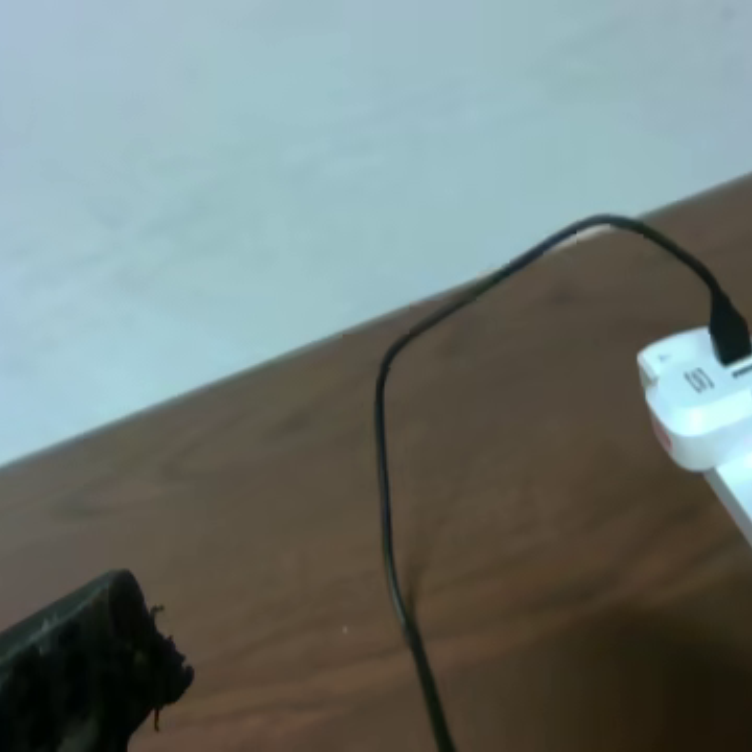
In this picture, the small white adapter located at column 707, row 393 is left of the gripper or right? Answer: Right.
Along the approach vector, what's the offset from the TCP to the small white adapter located at column 707, row 393, in millimetres? Answer: ~207 millimetres.
